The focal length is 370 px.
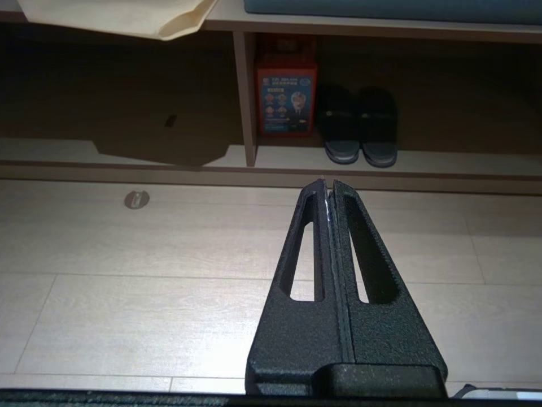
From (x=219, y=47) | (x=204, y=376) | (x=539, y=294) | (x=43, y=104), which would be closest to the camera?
(x=204, y=376)

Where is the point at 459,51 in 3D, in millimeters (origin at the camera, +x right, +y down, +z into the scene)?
(595, -480, 1112)

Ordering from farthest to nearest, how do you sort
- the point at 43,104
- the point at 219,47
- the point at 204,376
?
the point at 219,47, the point at 43,104, the point at 204,376

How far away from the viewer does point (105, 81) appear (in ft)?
3.50

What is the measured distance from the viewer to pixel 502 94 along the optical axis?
1.02 meters

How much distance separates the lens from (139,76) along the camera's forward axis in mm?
1078

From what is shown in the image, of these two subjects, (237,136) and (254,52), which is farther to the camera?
(237,136)

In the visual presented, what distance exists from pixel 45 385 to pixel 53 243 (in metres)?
0.31

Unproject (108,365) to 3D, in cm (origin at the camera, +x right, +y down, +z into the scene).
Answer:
(-29.9, 30.0, 69.3)

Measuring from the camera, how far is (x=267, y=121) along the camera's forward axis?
89.5 centimetres

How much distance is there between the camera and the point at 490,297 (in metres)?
0.75

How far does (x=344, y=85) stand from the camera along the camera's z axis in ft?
3.45

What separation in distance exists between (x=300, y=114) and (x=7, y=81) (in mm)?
840

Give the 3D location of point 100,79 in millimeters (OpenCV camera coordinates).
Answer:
(-481, -350, 1070)

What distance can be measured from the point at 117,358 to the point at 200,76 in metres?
0.76

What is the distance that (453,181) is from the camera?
87.5 cm

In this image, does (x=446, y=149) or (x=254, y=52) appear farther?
(x=446, y=149)

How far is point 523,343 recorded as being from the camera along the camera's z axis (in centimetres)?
69.1

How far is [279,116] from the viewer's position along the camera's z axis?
0.88m

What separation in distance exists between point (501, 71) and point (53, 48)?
1.37 m

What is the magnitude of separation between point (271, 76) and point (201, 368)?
0.61m

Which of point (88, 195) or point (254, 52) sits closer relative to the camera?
point (254, 52)
